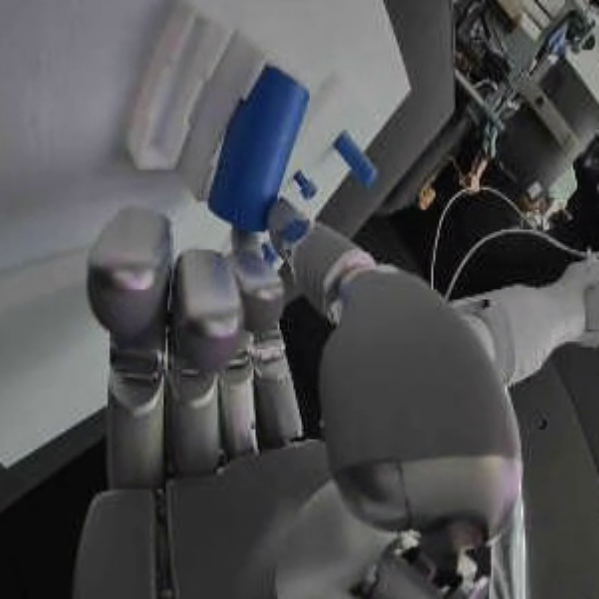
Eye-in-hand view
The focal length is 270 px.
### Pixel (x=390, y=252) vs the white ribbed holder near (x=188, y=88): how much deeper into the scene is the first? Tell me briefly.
Estimated 93.1 inches.

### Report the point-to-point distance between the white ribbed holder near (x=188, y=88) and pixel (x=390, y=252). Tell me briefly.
Roughly 100.4 inches.

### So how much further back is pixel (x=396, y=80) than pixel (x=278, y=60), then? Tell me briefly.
About 4.1 inches.

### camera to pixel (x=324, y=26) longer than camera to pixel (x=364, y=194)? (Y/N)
N

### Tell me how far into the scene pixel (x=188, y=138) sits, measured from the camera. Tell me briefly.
I'd estimate 4.5 inches.

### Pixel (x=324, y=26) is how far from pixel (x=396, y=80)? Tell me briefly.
Around 5.7 inches.

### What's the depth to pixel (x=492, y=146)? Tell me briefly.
36.9 inches or so.

